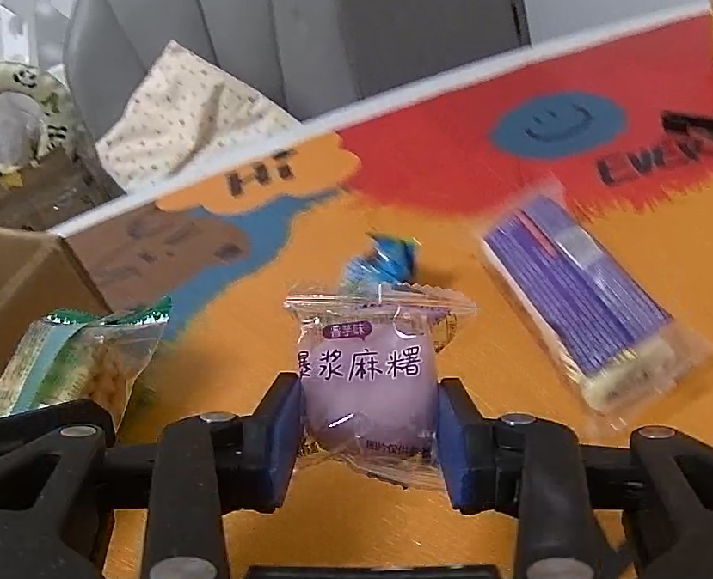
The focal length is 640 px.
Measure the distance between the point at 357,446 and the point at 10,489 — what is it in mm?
75

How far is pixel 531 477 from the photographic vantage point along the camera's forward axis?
83mm

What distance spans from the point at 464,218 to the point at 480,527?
0.193 metres

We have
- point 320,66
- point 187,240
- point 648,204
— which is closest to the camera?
point 648,204

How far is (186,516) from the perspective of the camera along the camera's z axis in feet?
0.234

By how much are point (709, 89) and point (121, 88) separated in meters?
0.877

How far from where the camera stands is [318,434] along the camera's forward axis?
13.9 centimetres

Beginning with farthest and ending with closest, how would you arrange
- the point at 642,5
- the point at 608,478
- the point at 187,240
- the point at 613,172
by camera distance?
1. the point at 642,5
2. the point at 187,240
3. the point at 613,172
4. the point at 608,478

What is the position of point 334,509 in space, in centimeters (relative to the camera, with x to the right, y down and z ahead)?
(-0.9, 8.9, 24.8)

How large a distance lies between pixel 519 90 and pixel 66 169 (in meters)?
1.468

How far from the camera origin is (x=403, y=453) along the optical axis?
13.4cm

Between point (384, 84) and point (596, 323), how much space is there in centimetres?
187.2

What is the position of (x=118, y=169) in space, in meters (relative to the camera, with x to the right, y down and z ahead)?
(-0.373, -0.182, 0.946)

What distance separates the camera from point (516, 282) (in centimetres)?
28.4

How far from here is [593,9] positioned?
1.436 metres

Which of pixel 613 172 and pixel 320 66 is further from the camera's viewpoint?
pixel 320 66

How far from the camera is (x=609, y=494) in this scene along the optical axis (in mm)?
91

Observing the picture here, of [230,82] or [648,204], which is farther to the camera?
[230,82]

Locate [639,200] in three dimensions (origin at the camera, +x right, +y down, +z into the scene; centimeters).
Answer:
(15.7, -4.8, 33.2)

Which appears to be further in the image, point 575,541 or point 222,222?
point 222,222

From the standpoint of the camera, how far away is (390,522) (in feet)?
0.777

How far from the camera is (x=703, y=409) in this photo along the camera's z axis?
228 millimetres

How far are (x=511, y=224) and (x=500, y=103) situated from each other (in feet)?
0.615
